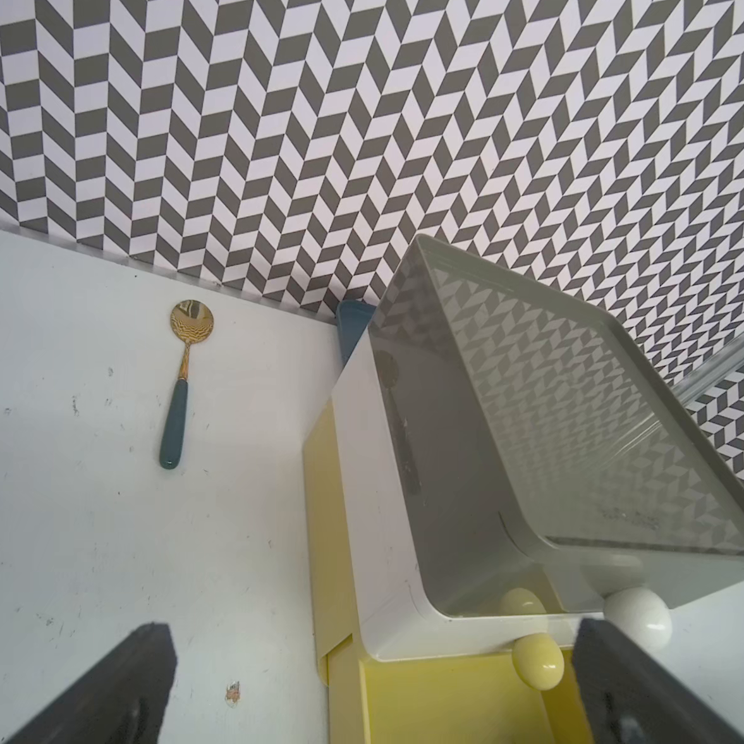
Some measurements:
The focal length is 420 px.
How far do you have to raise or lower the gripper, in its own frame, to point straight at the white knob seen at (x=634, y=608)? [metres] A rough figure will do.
0.09 down
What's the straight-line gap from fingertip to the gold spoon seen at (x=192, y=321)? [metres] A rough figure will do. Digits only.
0.38
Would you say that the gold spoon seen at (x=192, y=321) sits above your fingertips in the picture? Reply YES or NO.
YES
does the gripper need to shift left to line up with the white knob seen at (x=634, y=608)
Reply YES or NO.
NO
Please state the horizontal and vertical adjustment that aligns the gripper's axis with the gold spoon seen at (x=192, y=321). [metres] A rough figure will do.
0.16 left and 0.05 down
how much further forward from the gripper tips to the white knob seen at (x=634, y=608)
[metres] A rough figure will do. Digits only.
0.08
